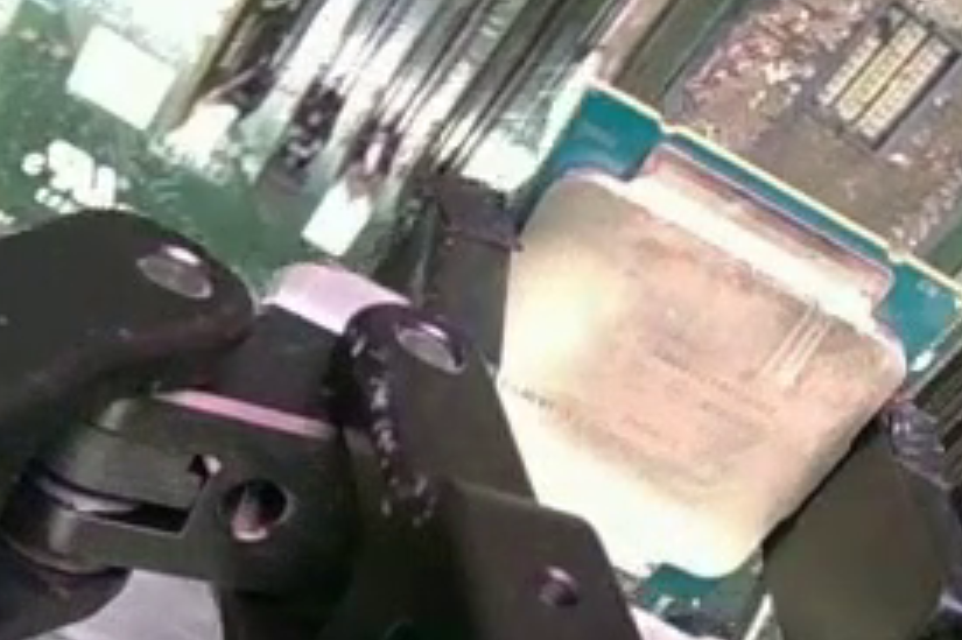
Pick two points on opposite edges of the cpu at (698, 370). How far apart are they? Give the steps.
Actual size ~ 4.1 cm
Endpoints: (512, 264), (840, 452)
Apparent size = sqrt((840 - 512)**2 + (452 - 264)**2) = 378 px
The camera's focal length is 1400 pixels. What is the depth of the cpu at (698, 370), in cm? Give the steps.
Depth = focal length * actual size / apparent size = 1400 * 4.1 / 378 = 15.2 cm
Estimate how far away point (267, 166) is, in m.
0.204
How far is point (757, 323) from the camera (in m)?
0.145
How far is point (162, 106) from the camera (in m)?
0.216
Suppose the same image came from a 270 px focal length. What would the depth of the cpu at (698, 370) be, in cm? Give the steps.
Depth = focal length * actual size / apparent size = 270 * 4.1 / 378 = 2.9 cm
